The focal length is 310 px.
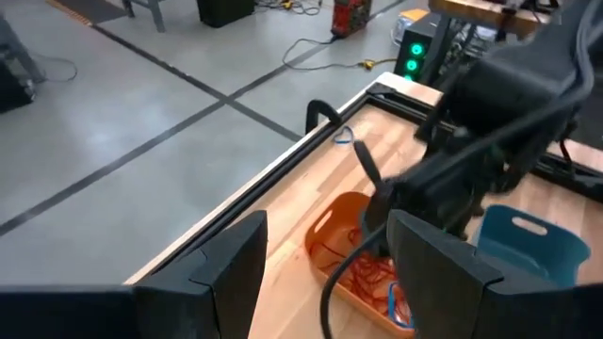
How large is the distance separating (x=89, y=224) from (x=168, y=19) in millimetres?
2884

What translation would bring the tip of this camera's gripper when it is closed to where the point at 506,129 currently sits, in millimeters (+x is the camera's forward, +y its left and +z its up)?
(106, -135, 49)

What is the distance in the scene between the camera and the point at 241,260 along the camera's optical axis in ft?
0.24

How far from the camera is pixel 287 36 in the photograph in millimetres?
3298

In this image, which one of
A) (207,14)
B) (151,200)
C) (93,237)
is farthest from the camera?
(207,14)

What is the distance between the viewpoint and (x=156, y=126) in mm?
2131

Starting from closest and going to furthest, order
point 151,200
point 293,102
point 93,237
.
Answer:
point 93,237 → point 151,200 → point 293,102

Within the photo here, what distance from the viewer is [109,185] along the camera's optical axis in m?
1.72

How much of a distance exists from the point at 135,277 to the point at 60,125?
7.327ft

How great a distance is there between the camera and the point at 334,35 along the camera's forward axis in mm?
3349

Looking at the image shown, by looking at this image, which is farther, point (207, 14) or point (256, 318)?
point (207, 14)

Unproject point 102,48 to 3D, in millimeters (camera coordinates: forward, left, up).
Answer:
(2947, 1966, 1208)

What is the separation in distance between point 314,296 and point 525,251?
36.2cm

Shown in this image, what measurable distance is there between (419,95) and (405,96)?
53 mm

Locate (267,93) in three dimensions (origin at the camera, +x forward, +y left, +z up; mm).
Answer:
(2495, 297, 641)

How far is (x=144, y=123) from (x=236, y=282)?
2387 millimetres

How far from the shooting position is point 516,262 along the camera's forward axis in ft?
1.64

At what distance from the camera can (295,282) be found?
46.6cm

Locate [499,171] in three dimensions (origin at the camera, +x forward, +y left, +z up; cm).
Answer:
(22.9, -14.8, 0.0)

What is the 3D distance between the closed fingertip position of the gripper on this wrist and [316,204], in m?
0.46

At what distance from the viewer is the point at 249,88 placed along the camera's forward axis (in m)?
2.54

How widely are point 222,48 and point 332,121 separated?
8.946 ft

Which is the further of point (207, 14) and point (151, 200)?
point (207, 14)

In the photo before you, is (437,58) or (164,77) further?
(164,77)

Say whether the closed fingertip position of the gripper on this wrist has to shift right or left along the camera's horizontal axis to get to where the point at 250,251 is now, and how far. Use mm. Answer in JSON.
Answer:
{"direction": "left", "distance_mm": 24}

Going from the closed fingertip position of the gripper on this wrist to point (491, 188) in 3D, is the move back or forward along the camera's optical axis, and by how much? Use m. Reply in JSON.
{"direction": "forward", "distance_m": 0.126}

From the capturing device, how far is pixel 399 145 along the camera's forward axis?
0.70 m
